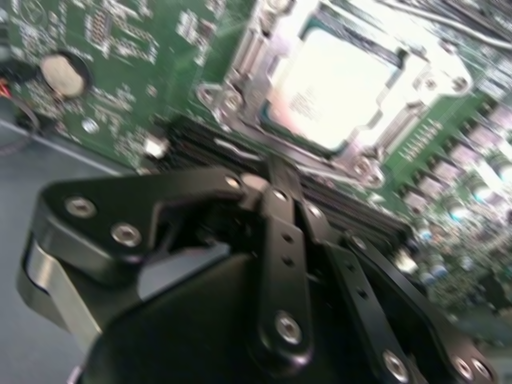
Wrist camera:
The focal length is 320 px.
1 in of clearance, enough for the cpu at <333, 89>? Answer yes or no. No.
